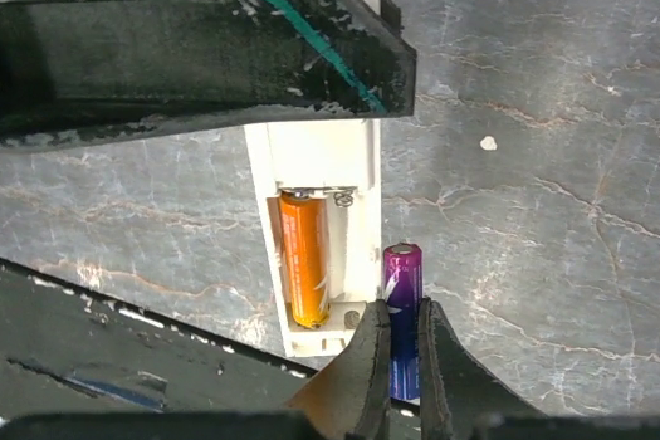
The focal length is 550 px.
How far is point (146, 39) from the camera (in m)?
0.092
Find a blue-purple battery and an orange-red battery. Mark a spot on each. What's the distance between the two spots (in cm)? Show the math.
Blue-purple battery: at (401, 282), depth ~ 13.6 cm
Orange-red battery: at (302, 210), depth ~ 12.6 cm
Gap in the image plane ~ 2.8 cm
Depth gap = 13.6 - 12.6 = 1.0 cm
Distance = sqrt(gap in the image plane**2 + depth gap**2) = sqrt(2.8**2 + 1.0**2) = 3.0 cm
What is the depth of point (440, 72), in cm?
23.1
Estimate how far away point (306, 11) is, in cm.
9.3
